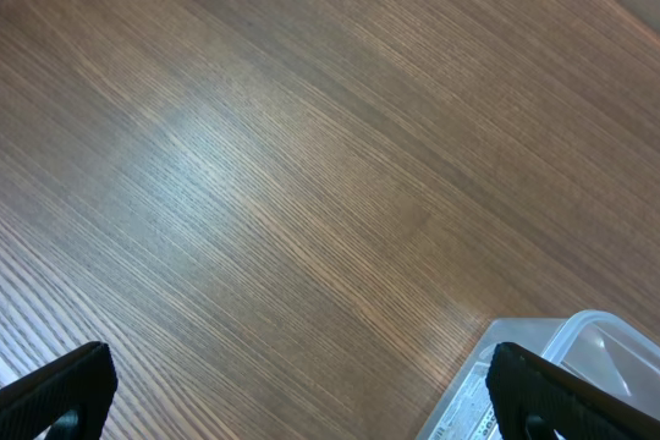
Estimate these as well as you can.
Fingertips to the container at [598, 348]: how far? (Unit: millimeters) Approx. 329mm
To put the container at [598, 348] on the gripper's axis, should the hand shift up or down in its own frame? Down
